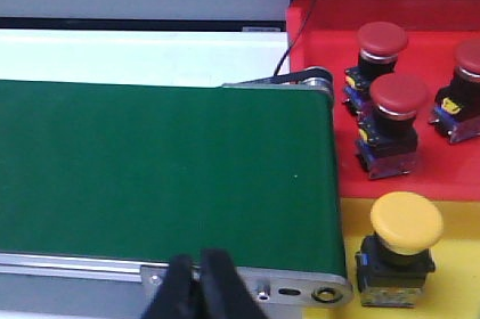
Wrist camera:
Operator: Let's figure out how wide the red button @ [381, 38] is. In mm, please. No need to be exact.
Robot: 36mm
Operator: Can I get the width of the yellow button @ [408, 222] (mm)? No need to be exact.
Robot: 37mm
